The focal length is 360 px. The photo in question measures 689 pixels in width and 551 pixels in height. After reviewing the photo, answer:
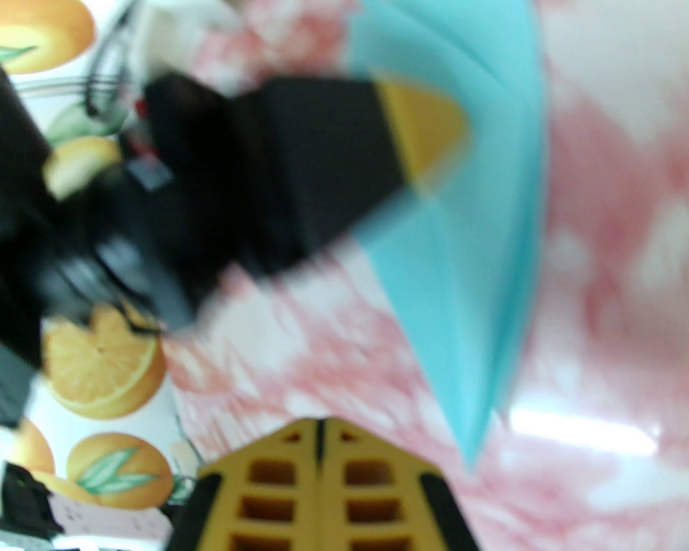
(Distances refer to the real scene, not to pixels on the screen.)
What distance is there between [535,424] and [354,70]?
0.173 metres

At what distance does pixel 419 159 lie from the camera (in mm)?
92

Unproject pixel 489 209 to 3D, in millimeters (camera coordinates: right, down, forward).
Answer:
(57, -19, 116)

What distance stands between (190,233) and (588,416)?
13.6 cm

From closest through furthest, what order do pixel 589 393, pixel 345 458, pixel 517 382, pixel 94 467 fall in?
pixel 345 458 < pixel 589 393 < pixel 517 382 < pixel 94 467

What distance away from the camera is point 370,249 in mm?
165

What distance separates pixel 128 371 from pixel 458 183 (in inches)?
29.11

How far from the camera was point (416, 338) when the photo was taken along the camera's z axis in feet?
0.491

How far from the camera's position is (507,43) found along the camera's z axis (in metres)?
0.095

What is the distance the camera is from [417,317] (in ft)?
0.487

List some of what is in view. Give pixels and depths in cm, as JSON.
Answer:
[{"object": "paper", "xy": [463, 242], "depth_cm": 12.6}]

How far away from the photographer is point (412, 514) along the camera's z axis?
0.049m

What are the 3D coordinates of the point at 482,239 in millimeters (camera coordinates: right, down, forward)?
(56, -9, 120)

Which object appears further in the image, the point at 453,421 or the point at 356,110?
the point at 453,421

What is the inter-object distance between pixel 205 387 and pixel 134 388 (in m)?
0.355

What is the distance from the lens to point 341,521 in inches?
1.92

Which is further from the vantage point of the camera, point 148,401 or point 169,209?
point 148,401

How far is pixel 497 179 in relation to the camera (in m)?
0.111
